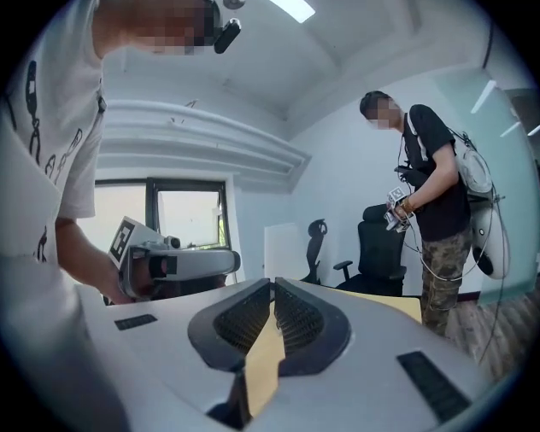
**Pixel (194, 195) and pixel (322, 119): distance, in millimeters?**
2033 mm

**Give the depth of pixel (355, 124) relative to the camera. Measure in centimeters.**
117.6 cm

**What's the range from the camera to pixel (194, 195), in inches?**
59.1 in

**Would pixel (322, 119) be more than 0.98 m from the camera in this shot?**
yes

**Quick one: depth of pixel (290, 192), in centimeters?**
208.1 cm

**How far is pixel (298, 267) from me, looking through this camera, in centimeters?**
37.3 cm

